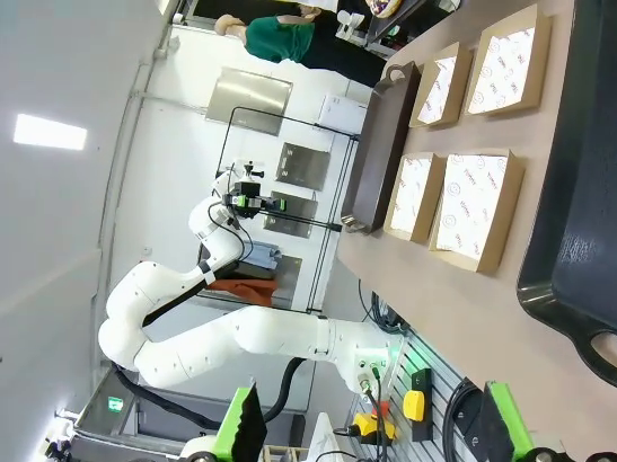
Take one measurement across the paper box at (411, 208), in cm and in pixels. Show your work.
Physical size ≈ 15.0 cm
Edges: (403, 239), (426, 153)
Apparent size = sqrt((426 - 403)^2 + (239 - 153)^2) = 89 px
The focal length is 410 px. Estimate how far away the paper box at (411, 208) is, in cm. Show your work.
Depth = focal length * physical size / apparent size = 410 * 15.0 / 89 = 69.1 cm
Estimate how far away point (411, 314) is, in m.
0.64
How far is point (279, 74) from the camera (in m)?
3.79
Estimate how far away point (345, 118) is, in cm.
401.3
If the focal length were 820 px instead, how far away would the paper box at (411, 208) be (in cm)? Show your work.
Depth = focal length * physical size / apparent size = 820 * 15.0 / 89 = 138.2 cm
